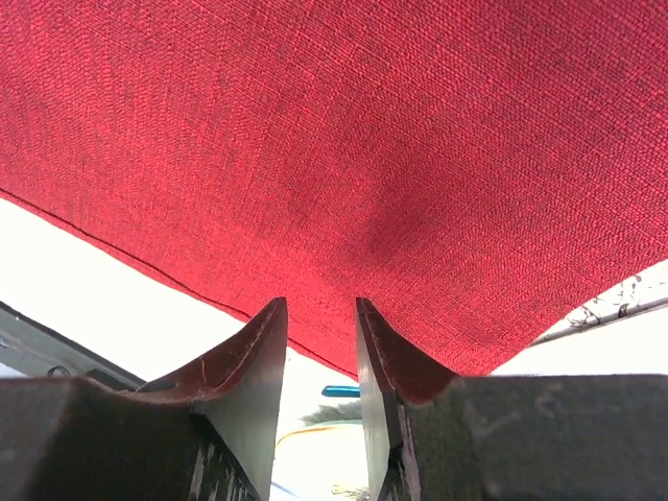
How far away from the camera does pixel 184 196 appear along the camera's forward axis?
0.170 meters

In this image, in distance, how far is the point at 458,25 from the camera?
0.334 ft

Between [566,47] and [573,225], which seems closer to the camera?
[566,47]

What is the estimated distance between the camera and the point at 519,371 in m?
0.195

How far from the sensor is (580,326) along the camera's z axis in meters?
0.165

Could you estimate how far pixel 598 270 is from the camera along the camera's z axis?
0.144 meters

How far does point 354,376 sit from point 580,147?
0.170 m

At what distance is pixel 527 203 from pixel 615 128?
3.1 cm

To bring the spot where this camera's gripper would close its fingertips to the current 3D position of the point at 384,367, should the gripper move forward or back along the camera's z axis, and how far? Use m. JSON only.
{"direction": "back", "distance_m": 0.065}

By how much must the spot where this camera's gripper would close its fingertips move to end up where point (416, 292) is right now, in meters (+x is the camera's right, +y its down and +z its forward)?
(0.040, -0.003, 0.026)

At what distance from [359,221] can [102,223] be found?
13.1 cm

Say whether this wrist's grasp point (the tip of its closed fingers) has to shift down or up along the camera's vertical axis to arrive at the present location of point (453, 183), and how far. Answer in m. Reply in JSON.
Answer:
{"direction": "up", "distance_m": 0.042}

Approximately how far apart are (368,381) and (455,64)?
0.084 meters

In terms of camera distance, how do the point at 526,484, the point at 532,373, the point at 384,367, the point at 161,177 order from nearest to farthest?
the point at 526,484, the point at 384,367, the point at 161,177, the point at 532,373

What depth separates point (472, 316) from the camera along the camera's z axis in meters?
0.177

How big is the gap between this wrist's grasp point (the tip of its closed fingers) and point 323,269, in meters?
0.034

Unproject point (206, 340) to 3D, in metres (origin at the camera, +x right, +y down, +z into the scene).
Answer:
(-0.083, 0.056, 0.259)

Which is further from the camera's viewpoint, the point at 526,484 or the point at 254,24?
the point at 254,24

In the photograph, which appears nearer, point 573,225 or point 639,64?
point 639,64

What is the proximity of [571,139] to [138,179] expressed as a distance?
0.519 ft

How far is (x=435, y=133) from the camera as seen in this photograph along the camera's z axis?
4.86 inches

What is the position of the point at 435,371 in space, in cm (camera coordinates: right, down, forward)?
(2.0, 2.4, 8.2)

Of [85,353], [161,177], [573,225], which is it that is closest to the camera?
[573,225]

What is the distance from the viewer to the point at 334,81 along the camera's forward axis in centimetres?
11.9

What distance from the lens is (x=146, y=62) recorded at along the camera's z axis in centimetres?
13.1

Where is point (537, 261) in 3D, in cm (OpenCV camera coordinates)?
(7.3, 0.3, 14.8)

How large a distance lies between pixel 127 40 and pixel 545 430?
14.9cm
